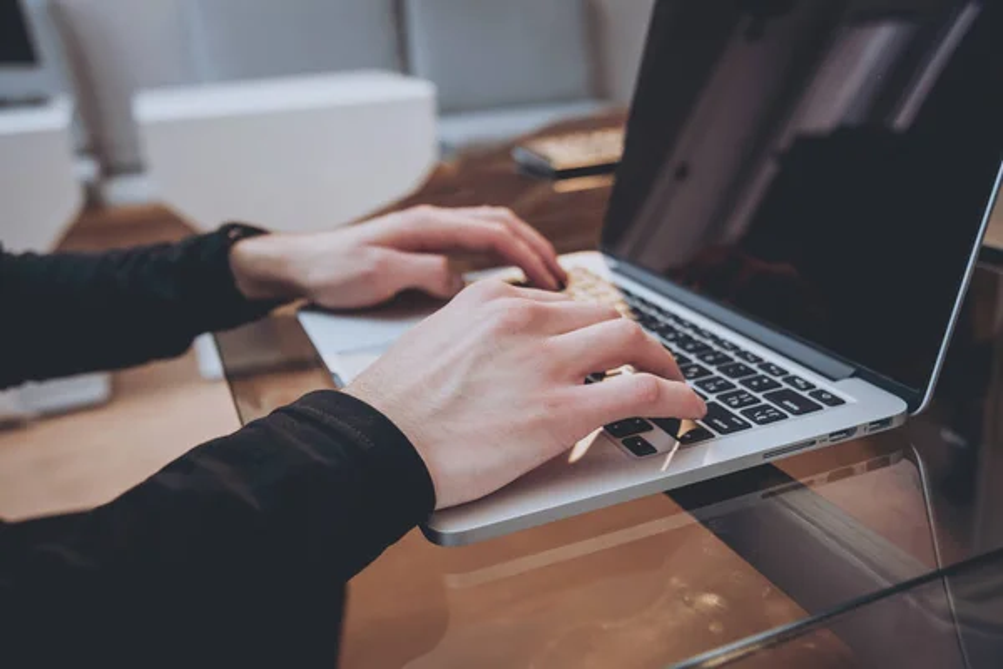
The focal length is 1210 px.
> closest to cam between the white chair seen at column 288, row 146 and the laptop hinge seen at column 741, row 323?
The laptop hinge.
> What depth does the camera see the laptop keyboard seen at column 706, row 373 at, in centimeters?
59.8 cm.
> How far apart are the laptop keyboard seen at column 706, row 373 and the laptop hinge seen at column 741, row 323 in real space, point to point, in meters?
0.064 m.
